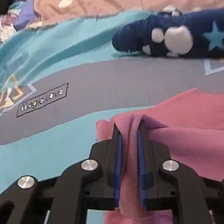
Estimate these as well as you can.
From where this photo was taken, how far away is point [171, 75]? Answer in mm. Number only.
343
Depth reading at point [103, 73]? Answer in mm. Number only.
399
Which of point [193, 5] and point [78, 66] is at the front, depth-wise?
point [78, 66]
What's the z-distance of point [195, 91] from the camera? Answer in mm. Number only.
303
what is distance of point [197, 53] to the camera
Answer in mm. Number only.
374
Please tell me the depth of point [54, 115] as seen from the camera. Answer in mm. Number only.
384
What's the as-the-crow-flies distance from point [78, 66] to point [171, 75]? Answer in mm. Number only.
218
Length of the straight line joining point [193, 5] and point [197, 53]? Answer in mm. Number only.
303
